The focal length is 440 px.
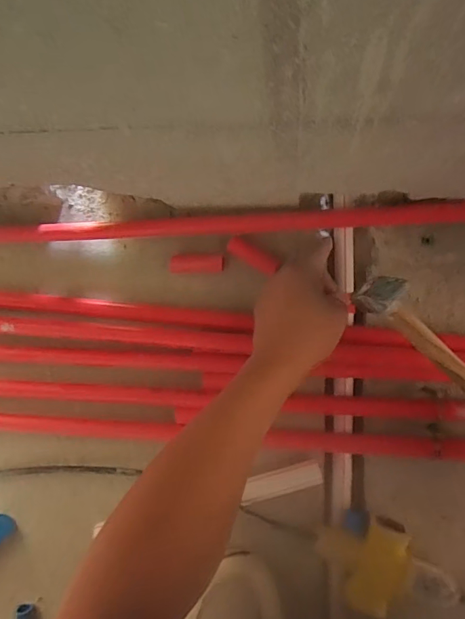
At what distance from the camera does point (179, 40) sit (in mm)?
216

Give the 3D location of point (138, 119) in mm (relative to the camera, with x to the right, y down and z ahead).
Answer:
(-63, -128, 297)

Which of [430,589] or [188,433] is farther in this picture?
[430,589]

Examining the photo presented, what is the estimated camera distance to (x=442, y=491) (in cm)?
45.4

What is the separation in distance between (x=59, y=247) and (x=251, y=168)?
27.9 cm

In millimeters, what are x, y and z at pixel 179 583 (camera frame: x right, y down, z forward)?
(-36, 184, 296)

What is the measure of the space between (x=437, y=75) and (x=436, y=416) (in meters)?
0.34

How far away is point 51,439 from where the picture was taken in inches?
20.25

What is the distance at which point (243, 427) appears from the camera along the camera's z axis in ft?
1.17

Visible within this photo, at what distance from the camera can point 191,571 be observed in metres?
0.30

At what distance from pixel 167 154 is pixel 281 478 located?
346 mm

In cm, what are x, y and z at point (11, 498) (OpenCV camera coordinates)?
(-26.1, 22.3, 51.9)

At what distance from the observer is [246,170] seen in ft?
1.25

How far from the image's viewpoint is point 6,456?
51.2 cm

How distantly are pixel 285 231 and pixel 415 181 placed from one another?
0.15m

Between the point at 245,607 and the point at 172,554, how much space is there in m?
0.18

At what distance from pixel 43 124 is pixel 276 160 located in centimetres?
17.4

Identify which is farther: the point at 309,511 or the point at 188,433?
the point at 309,511

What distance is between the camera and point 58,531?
1.657ft

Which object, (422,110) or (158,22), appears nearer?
(158,22)

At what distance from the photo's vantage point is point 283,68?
232 mm

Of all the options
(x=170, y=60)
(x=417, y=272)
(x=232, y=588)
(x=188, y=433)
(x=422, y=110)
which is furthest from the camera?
(x=417, y=272)

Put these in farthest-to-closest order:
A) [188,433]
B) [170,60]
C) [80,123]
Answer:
[188,433], [80,123], [170,60]
